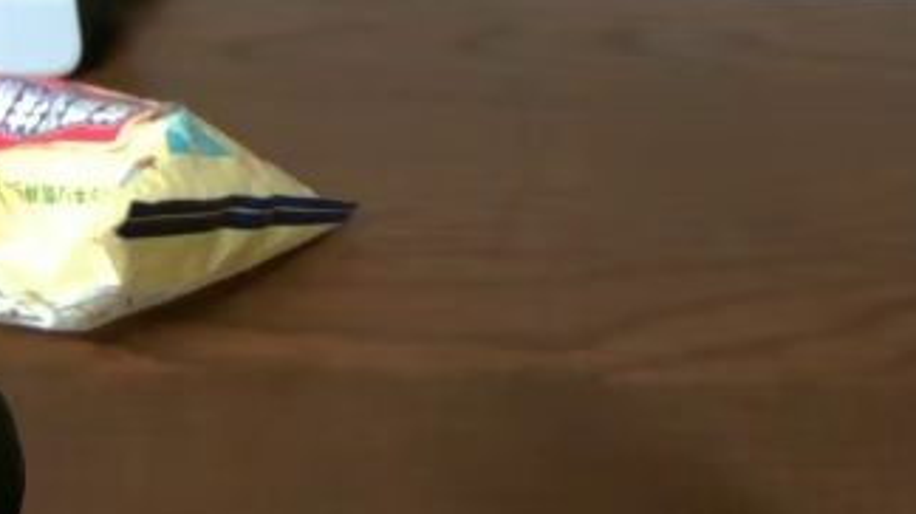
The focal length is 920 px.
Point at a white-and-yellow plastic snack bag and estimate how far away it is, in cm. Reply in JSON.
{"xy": [46, 201], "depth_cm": 32.6}
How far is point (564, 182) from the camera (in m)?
0.422
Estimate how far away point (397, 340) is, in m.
0.336
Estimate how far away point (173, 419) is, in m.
0.304
